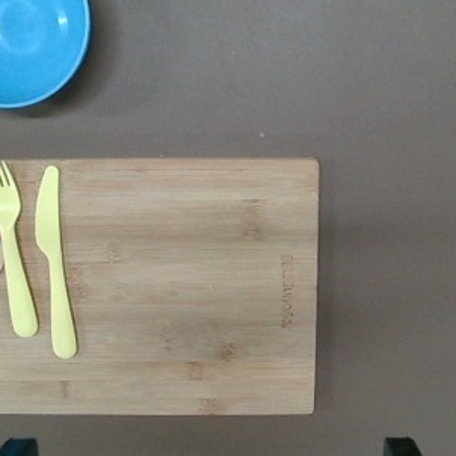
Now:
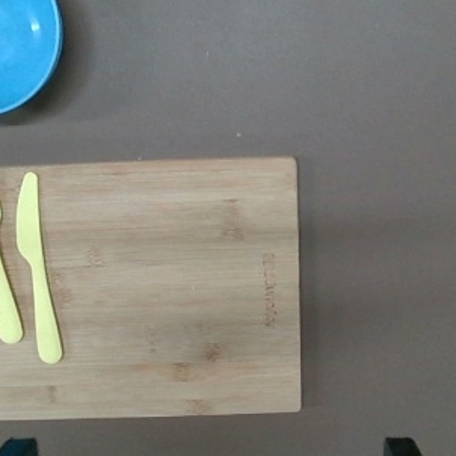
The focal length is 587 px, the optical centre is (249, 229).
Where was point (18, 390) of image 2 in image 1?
[31, 384]
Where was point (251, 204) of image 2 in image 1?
[272, 205]
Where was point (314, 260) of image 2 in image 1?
[333, 263]
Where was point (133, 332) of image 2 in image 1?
[149, 330]
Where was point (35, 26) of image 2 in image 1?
[62, 19]
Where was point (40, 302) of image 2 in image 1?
[56, 296]
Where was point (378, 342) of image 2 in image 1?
[393, 346]
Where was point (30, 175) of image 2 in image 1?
[52, 169]
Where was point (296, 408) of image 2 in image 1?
[309, 410]
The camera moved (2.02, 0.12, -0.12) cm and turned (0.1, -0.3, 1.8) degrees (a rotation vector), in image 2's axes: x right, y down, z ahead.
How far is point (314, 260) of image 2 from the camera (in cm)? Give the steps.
Same point in image 1: (333, 263)
Lens distortion: small
Corrected for the turn = (333, 263) rotated by (-0.1, 0.3, -1.8) degrees = (337, 261)
Parallax in x = 337 − 314 = 23 px
Pixels from centre = 337 − 249 = 88 px
Depth = (focal length × move right − pixels from centre × move ahead) ÷ parallax = (587 × 2.02 − 88 × (-0.12)) ÷ 23 = (1185.74 − (-10.56)) ÷ 23 = 1196.3 ÷ 23 = 52.0 cm
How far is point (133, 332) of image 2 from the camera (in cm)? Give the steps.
Same point in image 1: (149, 330)
Lens distortion: small
Corrected for the turn = (149, 330) rotated by (-0.1, 0.3, -1.8) degrees = (155, 334)
Parallax in x = 155 − 133 = 22 px
Pixels from centre = 155 − 249 = -94 px
Depth = (focal length × move right − pixels from centre × move ahead) ÷ parallax = (587 × 2.02 − (-94) × (-0.12)) ÷ 22 = (1185.74 − 11.28) ÷ 22 = 1174.46 ÷ 22 = 53.4 cm
